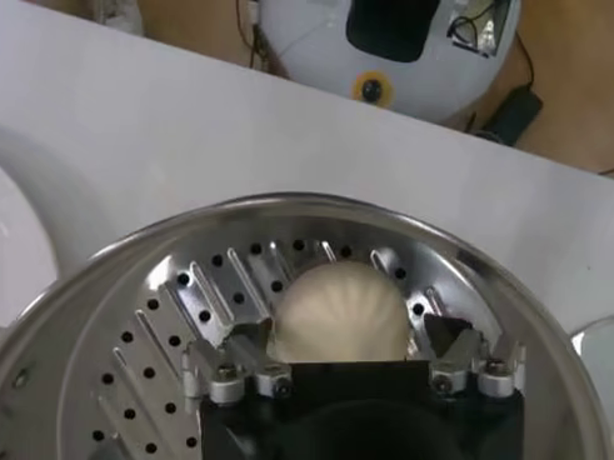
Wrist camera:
- Give the depth of the baozi at 339,306 relative to the camera. Give it in centimetres.
- 24 centimeters
- How much deeper does the spot at 437,44 sit in the image than the spot at 151,359 (centimetres)?
- 59 centimeters
- Which of these two is further from the camera: the spot at 163,309, the spot at 607,280?
- the spot at 607,280
- Between the spot at 329,396 and the spot at 569,186, which is nearer the lens?
- the spot at 329,396
- Work out how far the spot at 369,441 is from the camera's viewpoint. Give it in centimetres.
- 12 centimeters
- Measure the straight-line distance from the baozi at 339,306 to the spot at 437,44. Give it in centimetres.
- 79 centimeters
